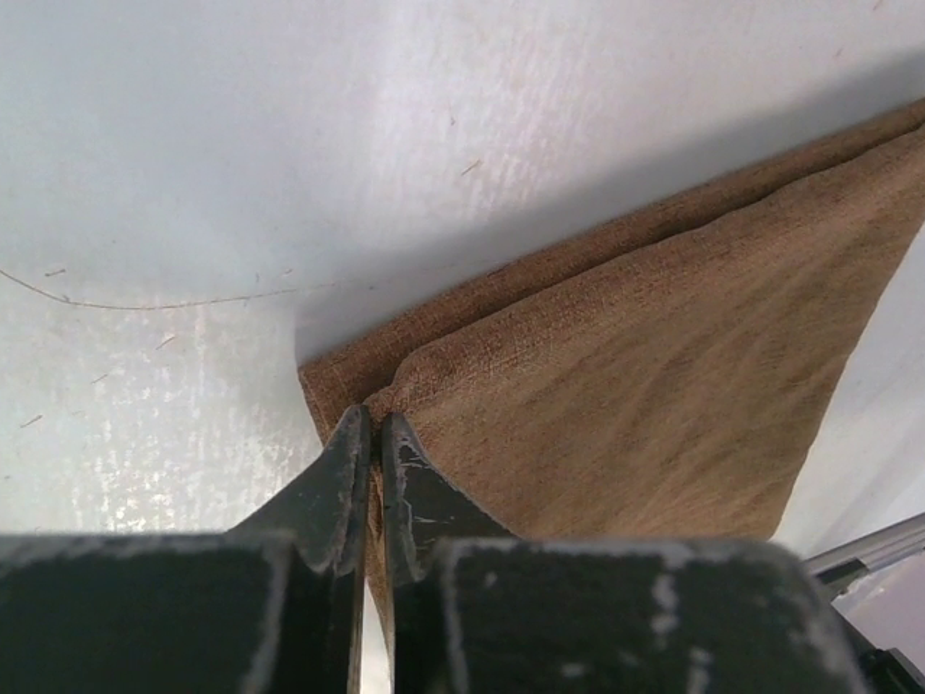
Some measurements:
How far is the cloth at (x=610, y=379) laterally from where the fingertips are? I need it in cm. Roughly 7.7 centimetres to the right for the cloth at (x=610, y=379).
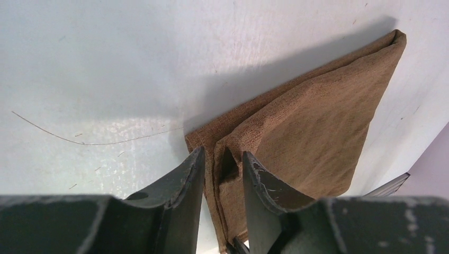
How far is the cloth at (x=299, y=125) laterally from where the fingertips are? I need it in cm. Roughly 7.7 centimetres to the right for the cloth at (x=299, y=125).
